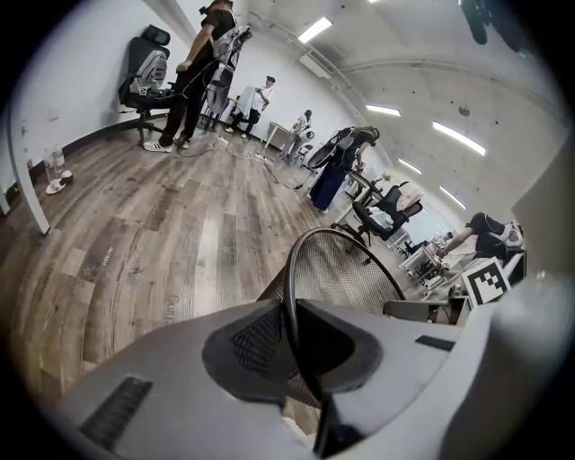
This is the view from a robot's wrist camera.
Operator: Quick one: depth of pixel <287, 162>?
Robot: approximately 3525 millimeters
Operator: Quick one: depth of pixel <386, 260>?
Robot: approximately 2290 millimeters
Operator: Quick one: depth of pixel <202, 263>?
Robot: approximately 544 millimeters
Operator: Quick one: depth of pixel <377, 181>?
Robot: approximately 1776 millimeters
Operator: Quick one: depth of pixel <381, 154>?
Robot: approximately 4462 millimeters
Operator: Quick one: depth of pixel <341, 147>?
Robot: approximately 1486 millimeters
